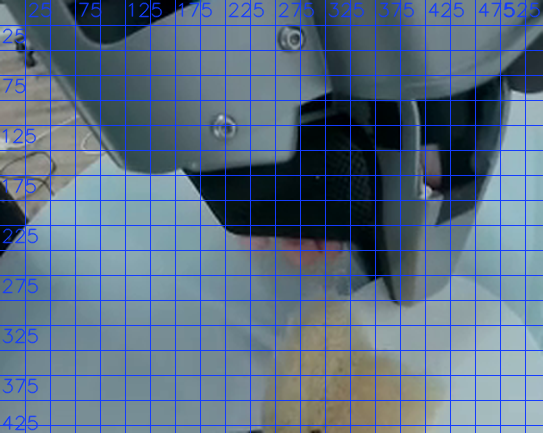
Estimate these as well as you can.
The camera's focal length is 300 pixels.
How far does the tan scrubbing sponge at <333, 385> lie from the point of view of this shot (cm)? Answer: 9.4
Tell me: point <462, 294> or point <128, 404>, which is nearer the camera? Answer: point <128, 404>
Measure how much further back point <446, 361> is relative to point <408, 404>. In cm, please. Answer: 4.0
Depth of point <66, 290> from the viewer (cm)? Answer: 13.8
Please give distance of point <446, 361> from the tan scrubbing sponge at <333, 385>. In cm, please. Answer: 8.0
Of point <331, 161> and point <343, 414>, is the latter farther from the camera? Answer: Nope.
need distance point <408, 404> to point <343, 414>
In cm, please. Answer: 2.6
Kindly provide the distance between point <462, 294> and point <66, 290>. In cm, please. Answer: 21.4
